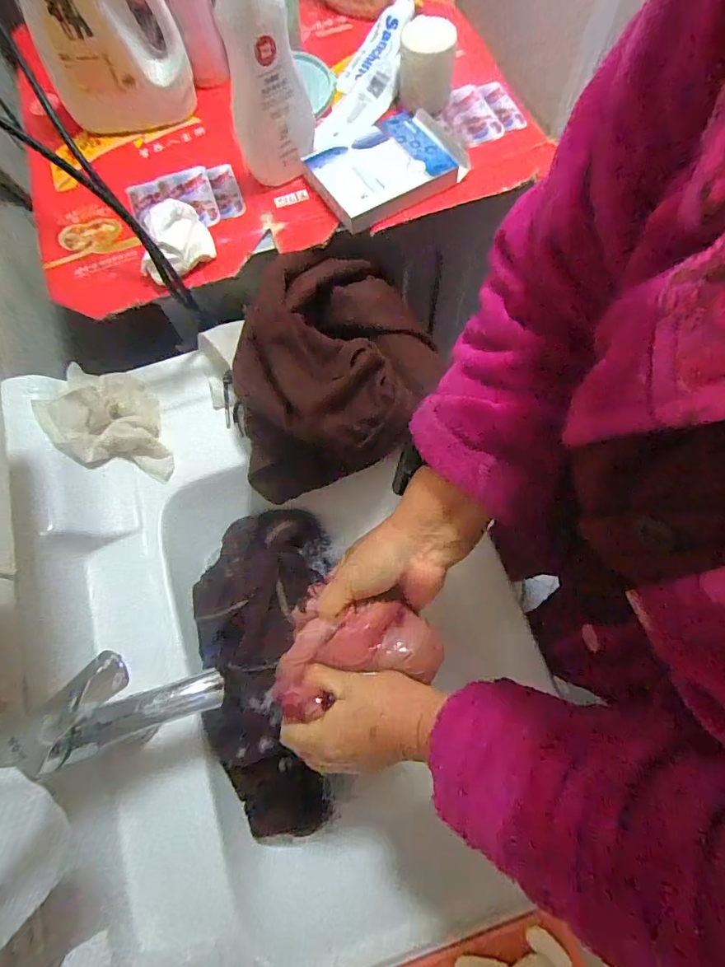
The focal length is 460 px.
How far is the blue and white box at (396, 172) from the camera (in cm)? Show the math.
Edge pixels: (323, 201), (452, 135)
Actual size ≈ 17.8 cm
Apparent size = sqrt((452 - 323)^2 + (201 - 135)^2) = 145 px
Depth = focal length * actual size / apparent size = 460 * 17.8 / 145 = 56.5 cm
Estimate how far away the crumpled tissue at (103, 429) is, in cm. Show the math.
Edge pixels: (31, 406), (161, 429)
Actual size ≈ 15.8 cm
Apparent size = sqrt((161 - 31)^2 + (429 - 406)^2) = 132 px
Depth = focal length * actual size / apparent size = 460 * 15.8 / 132 = 55.1 cm
